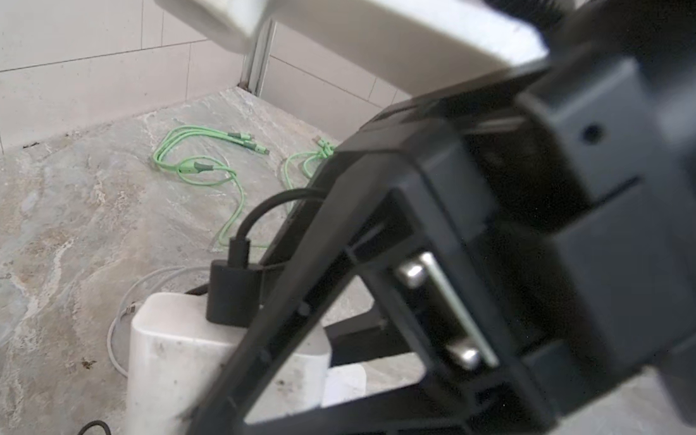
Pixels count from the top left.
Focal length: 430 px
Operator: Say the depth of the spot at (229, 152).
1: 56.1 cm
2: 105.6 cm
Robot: 1
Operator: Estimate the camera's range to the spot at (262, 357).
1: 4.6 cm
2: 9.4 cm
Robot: 2
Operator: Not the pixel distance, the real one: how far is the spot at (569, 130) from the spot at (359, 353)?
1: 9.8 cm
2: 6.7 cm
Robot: 1
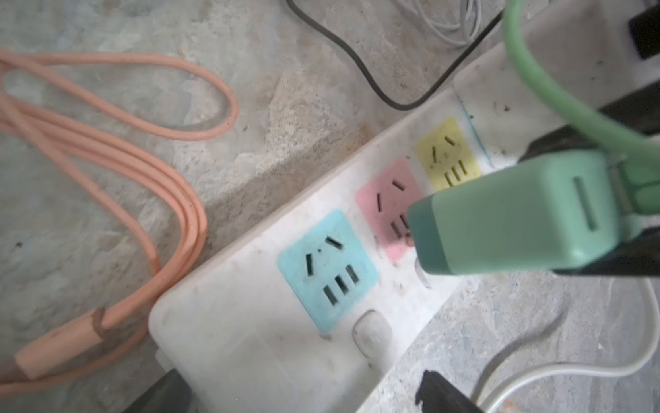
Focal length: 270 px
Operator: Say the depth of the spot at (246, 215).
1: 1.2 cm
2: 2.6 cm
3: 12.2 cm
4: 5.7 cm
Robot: 3
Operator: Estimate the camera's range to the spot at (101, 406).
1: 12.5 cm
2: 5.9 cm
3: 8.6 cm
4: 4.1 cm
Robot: 3
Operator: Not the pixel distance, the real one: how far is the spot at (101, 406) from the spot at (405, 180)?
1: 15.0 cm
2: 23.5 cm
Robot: 1
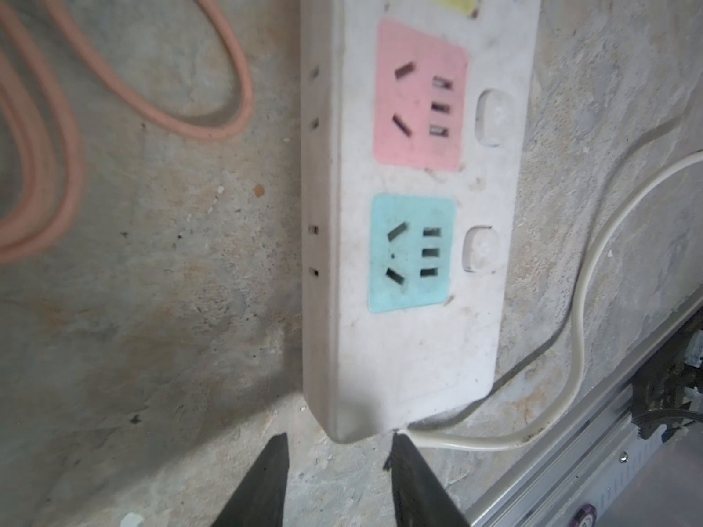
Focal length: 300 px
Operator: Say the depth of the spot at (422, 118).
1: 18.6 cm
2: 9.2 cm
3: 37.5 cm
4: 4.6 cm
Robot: 2
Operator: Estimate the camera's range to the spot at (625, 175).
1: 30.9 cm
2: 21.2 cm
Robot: 2
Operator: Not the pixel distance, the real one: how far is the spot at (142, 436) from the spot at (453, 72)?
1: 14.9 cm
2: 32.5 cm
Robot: 1
